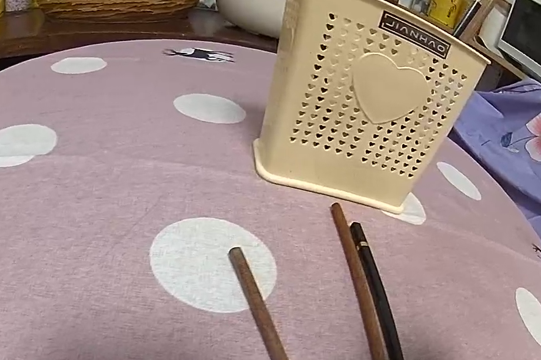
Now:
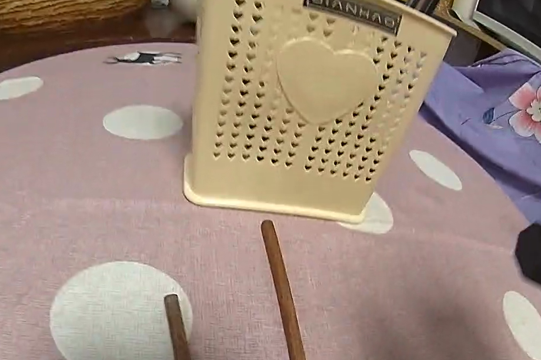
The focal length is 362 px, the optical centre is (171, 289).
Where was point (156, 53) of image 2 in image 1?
[209, 50]
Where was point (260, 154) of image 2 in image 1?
[328, 143]
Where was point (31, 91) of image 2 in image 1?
[96, 69]
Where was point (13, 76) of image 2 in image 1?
[75, 55]
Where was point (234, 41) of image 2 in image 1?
[323, 47]
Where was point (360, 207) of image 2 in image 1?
[400, 200]
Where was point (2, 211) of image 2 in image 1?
[89, 166]
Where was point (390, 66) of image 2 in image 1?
[437, 83]
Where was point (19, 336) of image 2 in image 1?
[119, 270]
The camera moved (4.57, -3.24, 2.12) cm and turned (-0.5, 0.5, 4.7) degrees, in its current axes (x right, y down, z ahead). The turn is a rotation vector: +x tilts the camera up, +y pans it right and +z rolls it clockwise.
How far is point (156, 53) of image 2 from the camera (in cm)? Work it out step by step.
Same point in image 1: (209, 50)
Lens distortion: too large to triangulate
Estimated depth ≈ 43.4 cm
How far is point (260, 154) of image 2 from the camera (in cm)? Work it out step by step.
Same point in image 1: (328, 143)
Lens distortion: too large to triangulate
Estimated depth ≈ 19.8 cm
